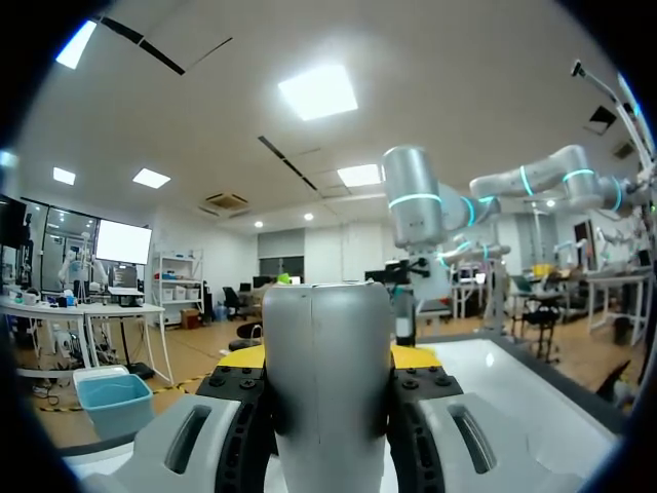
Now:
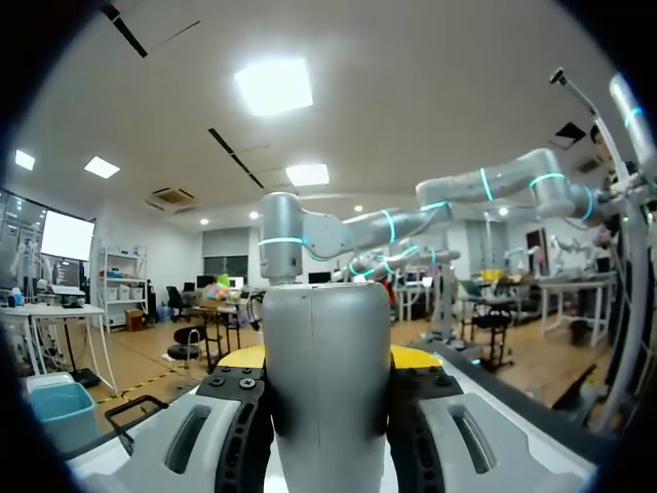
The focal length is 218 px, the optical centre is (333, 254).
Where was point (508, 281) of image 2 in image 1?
[557, 276]
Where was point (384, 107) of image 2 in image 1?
[426, 105]
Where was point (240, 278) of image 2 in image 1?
[297, 278]
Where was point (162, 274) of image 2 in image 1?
[218, 276]
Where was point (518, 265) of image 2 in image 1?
[567, 259]
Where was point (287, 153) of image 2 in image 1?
[338, 155]
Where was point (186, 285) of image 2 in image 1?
[242, 285]
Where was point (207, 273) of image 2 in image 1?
[263, 274]
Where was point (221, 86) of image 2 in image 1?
[266, 97]
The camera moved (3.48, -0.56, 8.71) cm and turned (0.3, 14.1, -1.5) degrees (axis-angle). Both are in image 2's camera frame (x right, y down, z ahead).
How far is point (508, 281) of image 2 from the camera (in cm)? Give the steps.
Match in image 1: (557, 276)
Lens distortion: too large to triangulate
Estimated depth ≈ 232.0 cm
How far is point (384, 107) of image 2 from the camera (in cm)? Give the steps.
Match in image 1: (426, 105)
Lens distortion: too large to triangulate
Estimated depth ≈ 179.7 cm
